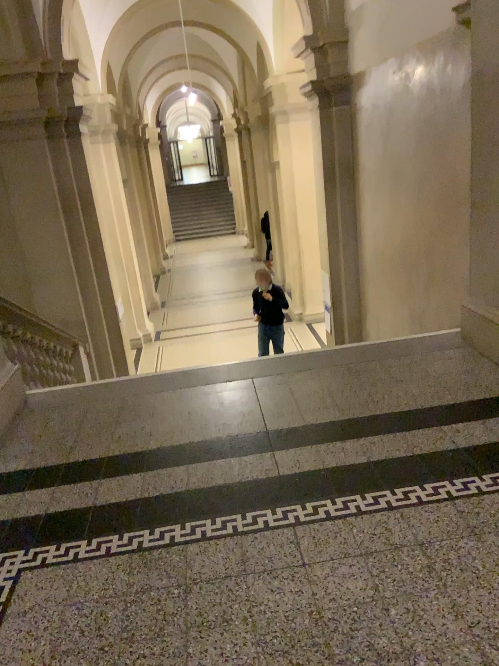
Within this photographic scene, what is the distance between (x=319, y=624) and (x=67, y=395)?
2323 mm

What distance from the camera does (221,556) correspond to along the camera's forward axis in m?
1.97

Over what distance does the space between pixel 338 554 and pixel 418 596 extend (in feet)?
0.99

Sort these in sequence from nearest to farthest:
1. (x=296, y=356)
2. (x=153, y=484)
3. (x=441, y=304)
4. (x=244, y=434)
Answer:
1. (x=153, y=484)
2. (x=244, y=434)
3. (x=296, y=356)
4. (x=441, y=304)

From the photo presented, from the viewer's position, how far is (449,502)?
6.82ft

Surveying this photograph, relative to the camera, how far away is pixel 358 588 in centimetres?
174

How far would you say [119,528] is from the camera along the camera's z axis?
2172 mm

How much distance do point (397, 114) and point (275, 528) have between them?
13.5ft

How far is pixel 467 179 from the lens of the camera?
11.6 ft

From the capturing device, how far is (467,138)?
3.79 meters

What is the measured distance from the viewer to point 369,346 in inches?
145

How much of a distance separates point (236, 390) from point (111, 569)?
1457mm

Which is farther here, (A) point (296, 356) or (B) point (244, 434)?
(A) point (296, 356)

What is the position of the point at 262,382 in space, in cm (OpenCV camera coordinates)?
(9, 34, 334)

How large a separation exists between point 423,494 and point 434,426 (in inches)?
22.3

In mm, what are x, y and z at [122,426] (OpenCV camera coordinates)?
(-690, 551, 3018)

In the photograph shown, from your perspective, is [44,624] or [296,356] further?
[296,356]

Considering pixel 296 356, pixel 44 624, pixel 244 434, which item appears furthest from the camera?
pixel 296 356

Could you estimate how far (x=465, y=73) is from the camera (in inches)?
155

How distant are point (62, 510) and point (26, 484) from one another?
0.35m

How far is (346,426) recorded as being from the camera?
2.72m

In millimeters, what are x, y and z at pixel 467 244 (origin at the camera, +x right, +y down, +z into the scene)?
(1514, -559, 3811)
